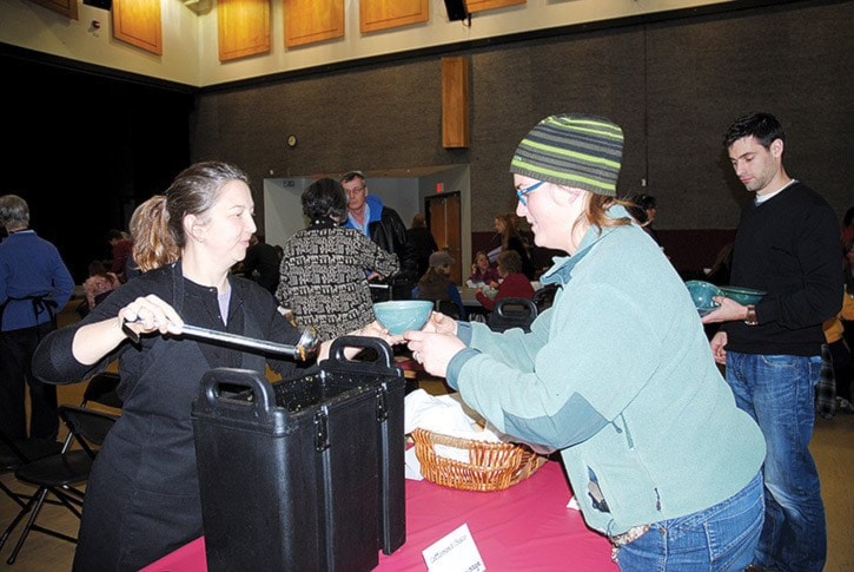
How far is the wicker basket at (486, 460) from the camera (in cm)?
154.5
